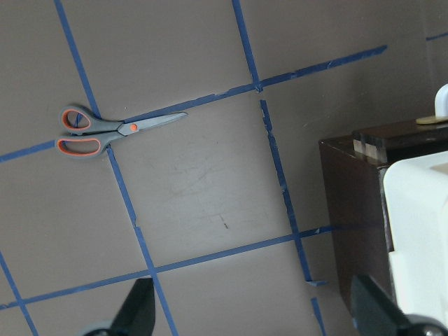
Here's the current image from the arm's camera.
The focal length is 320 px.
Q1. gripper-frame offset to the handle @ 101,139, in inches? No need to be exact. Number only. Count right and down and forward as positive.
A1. -7, -3, 12

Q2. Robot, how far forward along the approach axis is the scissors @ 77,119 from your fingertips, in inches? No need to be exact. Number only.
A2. 12

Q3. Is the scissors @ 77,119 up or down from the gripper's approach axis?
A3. up

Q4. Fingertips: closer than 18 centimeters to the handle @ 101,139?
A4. no

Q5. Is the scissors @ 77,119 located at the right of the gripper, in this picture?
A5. no

